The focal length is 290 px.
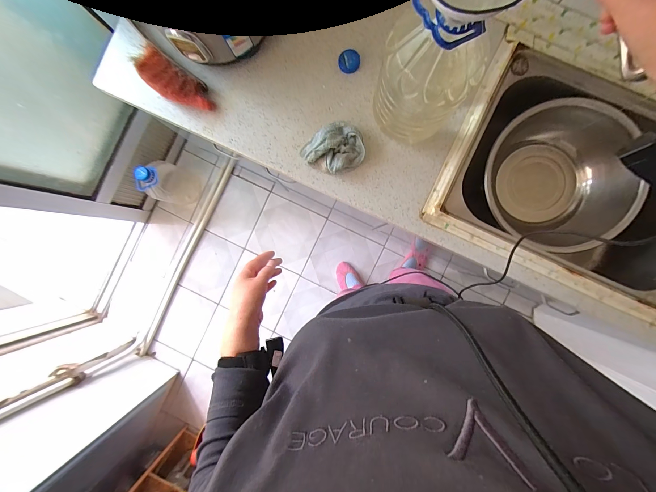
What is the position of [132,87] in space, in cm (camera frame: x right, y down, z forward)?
(-45.8, -37.3, 67.1)

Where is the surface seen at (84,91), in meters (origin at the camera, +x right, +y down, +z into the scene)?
(-0.742, -0.471, 0.873)

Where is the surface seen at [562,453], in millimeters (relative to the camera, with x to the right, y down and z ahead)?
(141, 125, 172)

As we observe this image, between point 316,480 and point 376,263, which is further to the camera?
point 376,263

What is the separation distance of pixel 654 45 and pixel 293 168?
22.17 inches

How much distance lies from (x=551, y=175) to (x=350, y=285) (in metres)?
0.833

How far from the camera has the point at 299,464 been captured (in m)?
0.191

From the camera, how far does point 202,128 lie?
2.230ft

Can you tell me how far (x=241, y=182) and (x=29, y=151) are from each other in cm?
68.6

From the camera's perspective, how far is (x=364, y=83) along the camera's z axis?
659 mm

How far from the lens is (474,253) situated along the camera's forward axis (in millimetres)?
660

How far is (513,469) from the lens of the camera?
15.7 cm

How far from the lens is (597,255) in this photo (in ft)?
2.598

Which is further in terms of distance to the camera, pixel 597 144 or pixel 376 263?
pixel 376 263

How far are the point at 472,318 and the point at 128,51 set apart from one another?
2.785 feet

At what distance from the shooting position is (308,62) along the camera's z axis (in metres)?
0.664

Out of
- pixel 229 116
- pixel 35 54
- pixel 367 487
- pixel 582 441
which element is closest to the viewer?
pixel 367 487

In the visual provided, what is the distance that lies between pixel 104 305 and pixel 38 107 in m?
0.949

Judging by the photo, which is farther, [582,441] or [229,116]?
[229,116]

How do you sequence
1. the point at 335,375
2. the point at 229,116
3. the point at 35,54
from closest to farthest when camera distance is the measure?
the point at 335,375 → the point at 229,116 → the point at 35,54

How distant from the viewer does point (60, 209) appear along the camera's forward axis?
929mm

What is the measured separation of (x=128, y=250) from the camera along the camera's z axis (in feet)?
4.545

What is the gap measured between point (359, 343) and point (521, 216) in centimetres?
72.7
